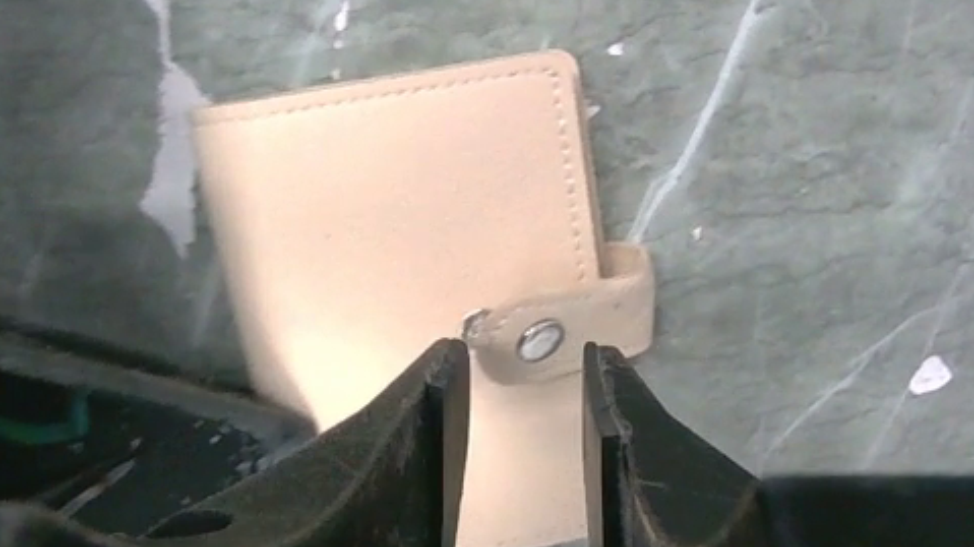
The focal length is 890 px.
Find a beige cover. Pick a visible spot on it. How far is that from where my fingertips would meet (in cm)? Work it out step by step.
Where the fingertips would meet: pixel (524, 371), depth ≈ 14.9 cm
Beige cover: pixel (395, 188), depth ≈ 17.3 cm
Ahead = object depth − fingertip depth = 17.3 − 14.9 = 2.4 cm
Right of the fingertips ≈ -2.6 cm
Down from the fingertips ≈ -3.3 cm
Distance = √(ahead² + right² + down²) = √(2.4² + (-2.6)² + (-3.3)²) = 4.8 cm
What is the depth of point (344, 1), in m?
0.178
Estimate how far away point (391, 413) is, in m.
0.109
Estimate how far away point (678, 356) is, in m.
0.205
